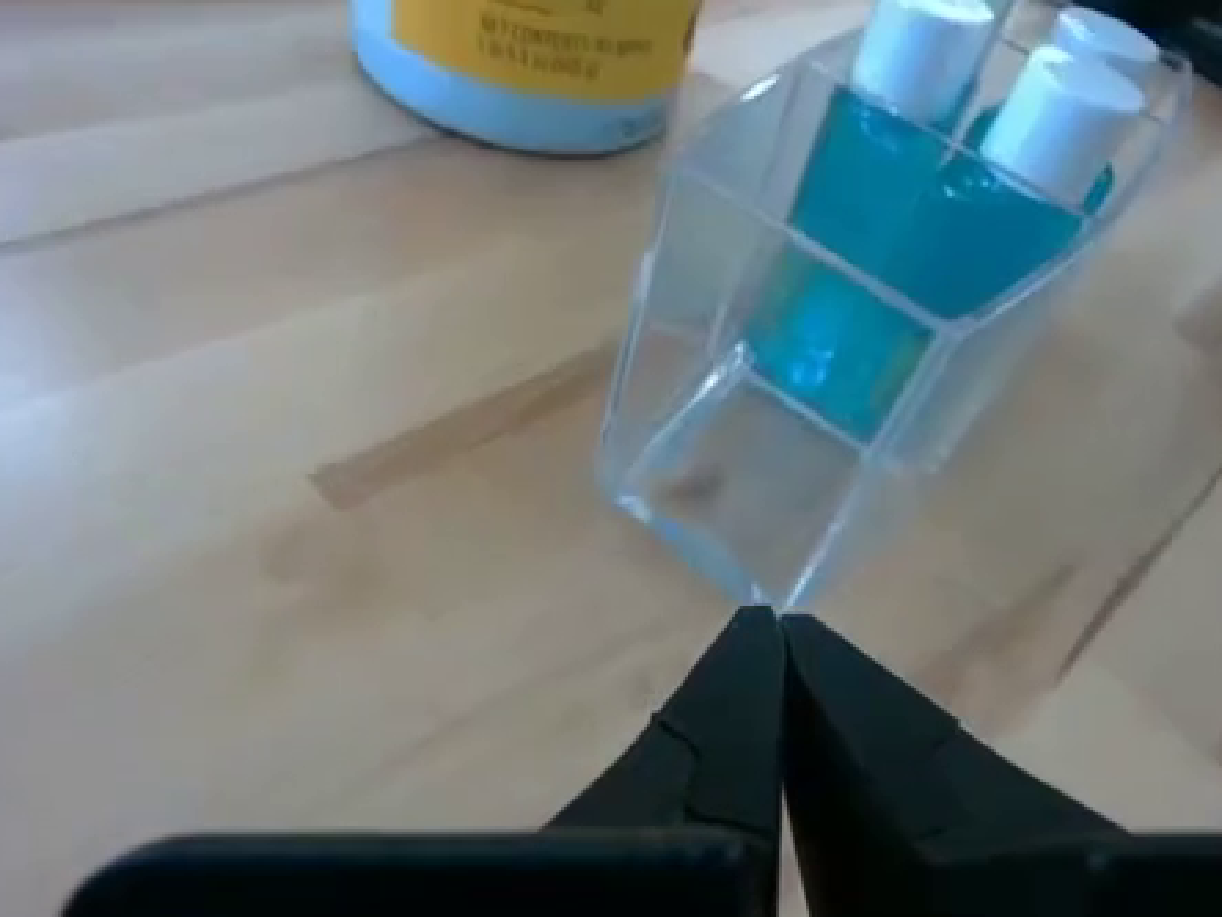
What does the white cap at x=1063, y=122 measure across?
~2.2 centimeters
what depth is the white cap at x=1063, y=122 at
~15.7 centimeters
How far into the scene is the white lid at x=1094, y=34, counting from the camera?
~16.8 centimeters
